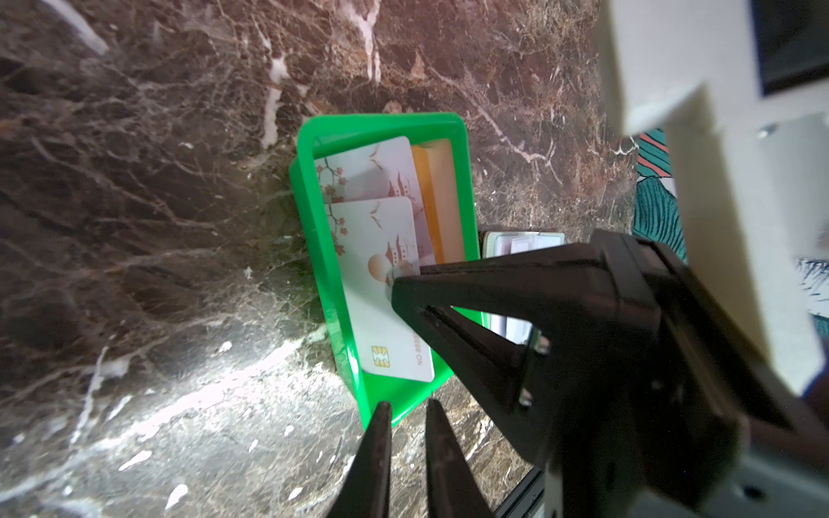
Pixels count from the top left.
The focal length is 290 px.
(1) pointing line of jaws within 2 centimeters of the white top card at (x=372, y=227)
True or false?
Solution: False.
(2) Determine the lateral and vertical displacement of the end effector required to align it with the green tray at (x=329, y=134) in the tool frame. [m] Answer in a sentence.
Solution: The in-plane displacement from the gripper axis to the green tray at (x=329, y=134) amounts to 0.029 meters left and 0.074 meters up.
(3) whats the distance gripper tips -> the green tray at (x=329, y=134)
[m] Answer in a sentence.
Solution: The Euclidean distance from the gripper fingertips to the green tray at (x=329, y=134) is 0.102 meters.
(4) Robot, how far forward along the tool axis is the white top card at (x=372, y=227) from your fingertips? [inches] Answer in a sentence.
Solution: Moving straight along its axis, the tool tip reaches the level of the white top card at (x=372, y=227) after 2.4 inches.
